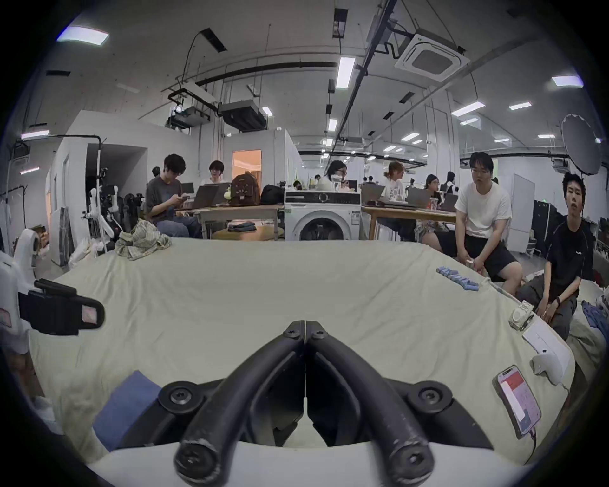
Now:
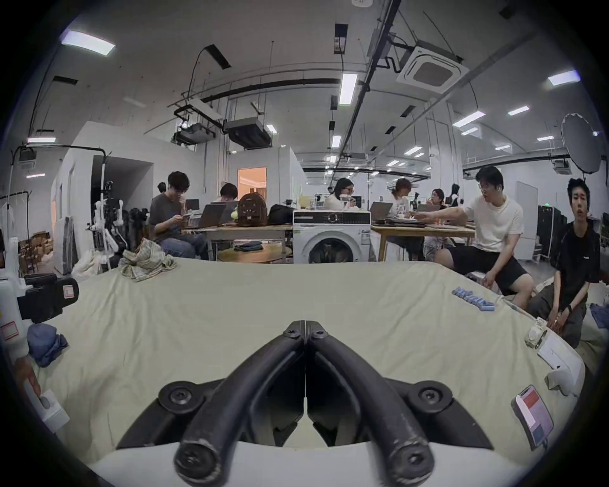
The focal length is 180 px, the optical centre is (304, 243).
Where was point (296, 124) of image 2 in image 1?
[292, 107]
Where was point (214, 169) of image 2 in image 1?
[209, 152]
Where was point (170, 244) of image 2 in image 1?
[165, 226]
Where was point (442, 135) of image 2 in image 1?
[440, 123]
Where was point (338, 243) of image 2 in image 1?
[329, 224]
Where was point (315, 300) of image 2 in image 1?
[300, 271]
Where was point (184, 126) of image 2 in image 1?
[178, 110]
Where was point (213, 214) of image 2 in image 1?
[207, 195]
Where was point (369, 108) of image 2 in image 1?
[367, 92]
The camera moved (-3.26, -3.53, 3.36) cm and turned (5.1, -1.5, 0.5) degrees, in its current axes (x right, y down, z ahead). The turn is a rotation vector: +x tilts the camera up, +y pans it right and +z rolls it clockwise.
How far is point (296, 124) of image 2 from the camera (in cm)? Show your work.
Match in image 1: (292, 107)
Lens distortion: too large to triangulate
Estimated depth ~ 640.7 cm
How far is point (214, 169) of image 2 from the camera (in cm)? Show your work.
Match in image 1: (209, 152)
Lens distortion: too large to triangulate
Estimated depth ~ 535.1 cm
